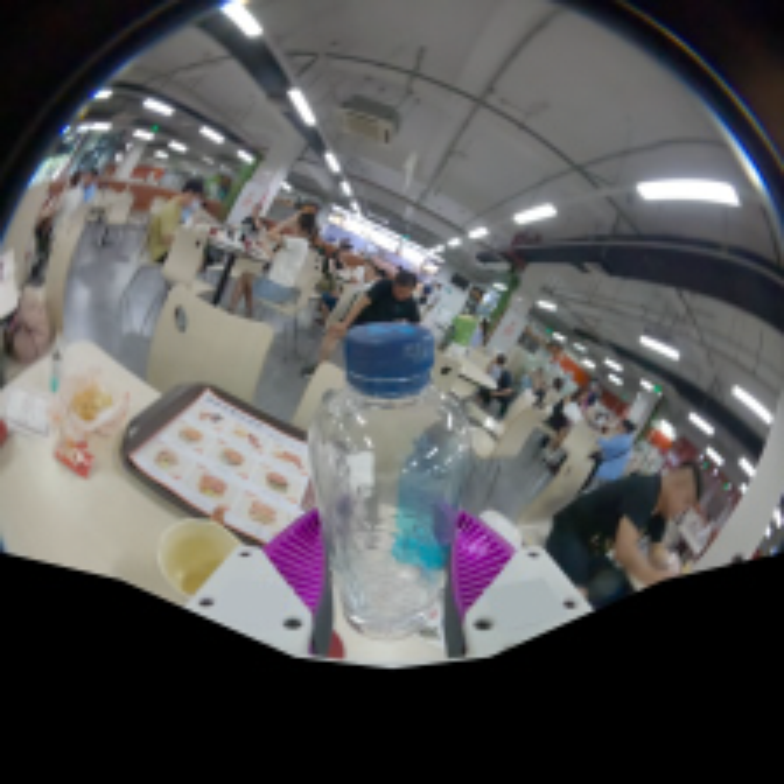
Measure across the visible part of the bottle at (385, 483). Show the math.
True size ≈ 4.6 cm
Opposite edges: (316, 483), (463, 483)
Apparent size = 463 − 316 = 147 px
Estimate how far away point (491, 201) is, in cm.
444.4
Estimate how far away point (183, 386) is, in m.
0.48
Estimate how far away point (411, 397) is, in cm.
9.1
